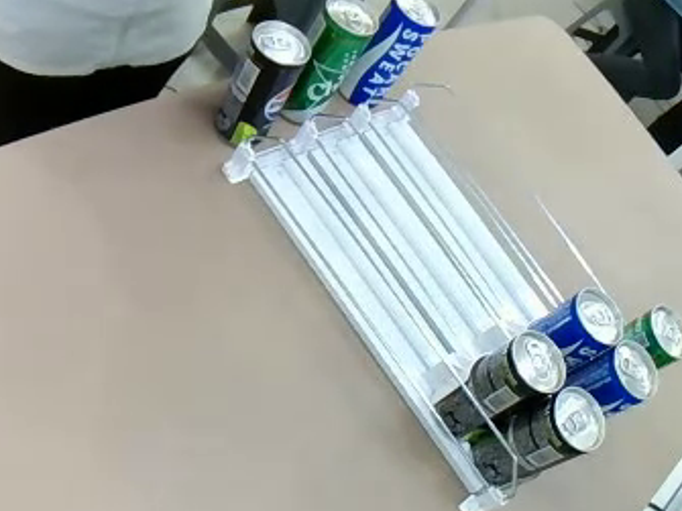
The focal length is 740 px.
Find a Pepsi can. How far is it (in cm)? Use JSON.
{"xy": [617, 379], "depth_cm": 56.6}
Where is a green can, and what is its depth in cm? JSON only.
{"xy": [347, 19], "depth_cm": 60.0}
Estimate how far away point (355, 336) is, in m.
0.637
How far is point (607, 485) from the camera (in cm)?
71.0
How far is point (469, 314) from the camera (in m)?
0.702
